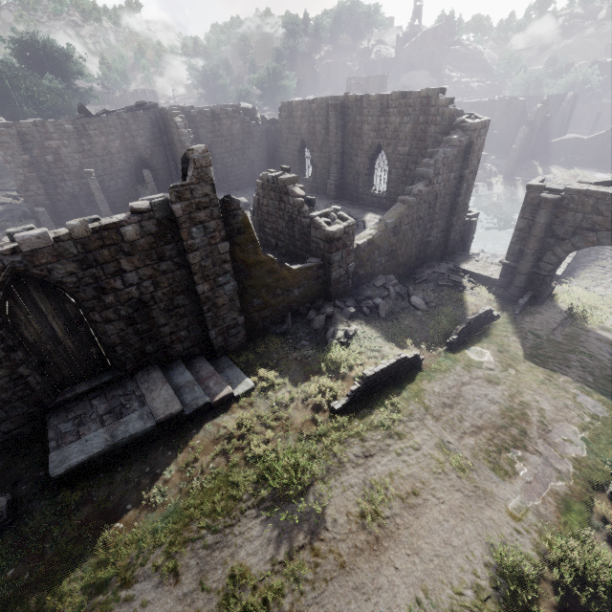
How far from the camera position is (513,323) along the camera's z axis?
13.4 m

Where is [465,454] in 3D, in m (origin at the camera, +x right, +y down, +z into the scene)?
(4.14, 3.87, 7.96)

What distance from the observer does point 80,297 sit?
809 centimetres

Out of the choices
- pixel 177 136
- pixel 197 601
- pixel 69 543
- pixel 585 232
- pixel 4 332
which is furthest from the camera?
pixel 177 136

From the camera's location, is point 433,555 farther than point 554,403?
No

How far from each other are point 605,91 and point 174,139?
91974 millimetres

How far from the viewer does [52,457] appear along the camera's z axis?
7629 millimetres

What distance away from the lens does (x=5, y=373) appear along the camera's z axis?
7.79 m

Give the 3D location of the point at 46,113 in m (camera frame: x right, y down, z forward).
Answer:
(-25.53, -18.95, 30.09)

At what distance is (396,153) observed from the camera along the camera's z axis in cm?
1948

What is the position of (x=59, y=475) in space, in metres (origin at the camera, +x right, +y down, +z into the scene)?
(-5.92, 4.08, 7.36)

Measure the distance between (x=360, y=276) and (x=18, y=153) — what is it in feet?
75.7

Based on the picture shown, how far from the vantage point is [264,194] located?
1559cm

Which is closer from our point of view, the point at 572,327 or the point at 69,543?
the point at 69,543

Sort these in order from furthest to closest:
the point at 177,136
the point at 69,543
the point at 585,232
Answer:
the point at 177,136 > the point at 585,232 > the point at 69,543

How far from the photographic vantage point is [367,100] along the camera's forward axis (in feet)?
64.7

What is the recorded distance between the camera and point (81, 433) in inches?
323

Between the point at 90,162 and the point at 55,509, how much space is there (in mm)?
23505

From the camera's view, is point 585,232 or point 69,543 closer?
point 69,543

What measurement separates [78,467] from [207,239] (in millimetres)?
6760

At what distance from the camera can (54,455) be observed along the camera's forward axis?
767 centimetres

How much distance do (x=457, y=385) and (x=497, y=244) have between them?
24.3 metres

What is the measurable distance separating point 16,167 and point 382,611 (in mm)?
28519
